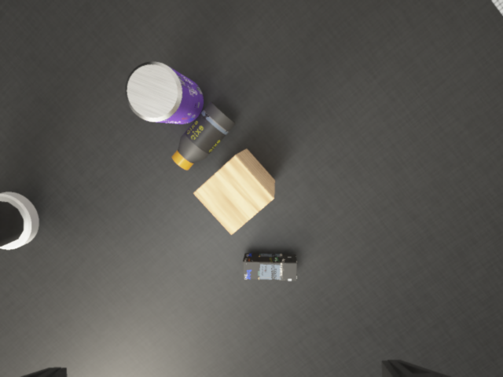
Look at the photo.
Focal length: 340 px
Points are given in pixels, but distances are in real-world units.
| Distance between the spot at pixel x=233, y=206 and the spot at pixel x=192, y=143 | 5 in |
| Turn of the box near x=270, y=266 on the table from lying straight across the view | 0° |
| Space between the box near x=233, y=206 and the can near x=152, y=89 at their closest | 3 in |
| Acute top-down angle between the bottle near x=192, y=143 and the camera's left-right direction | 48° |
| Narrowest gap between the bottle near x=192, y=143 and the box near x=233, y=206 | 1 in |
